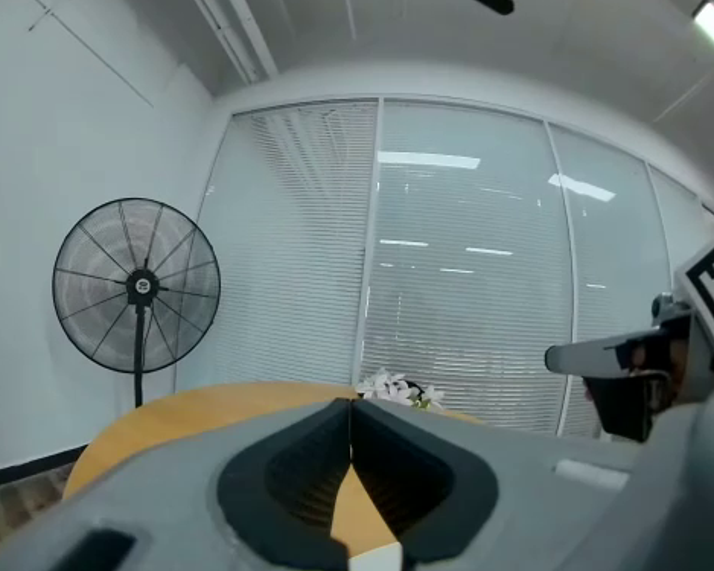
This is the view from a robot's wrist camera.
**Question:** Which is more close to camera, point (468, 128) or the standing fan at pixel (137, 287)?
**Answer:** The standing fan at pixel (137, 287).

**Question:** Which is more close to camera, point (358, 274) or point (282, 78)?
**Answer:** Point (358, 274).

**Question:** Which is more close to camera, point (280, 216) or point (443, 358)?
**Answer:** Point (443, 358).

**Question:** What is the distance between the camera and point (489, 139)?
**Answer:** 45.2 inches.

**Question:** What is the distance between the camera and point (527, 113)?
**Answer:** 44.8 inches.

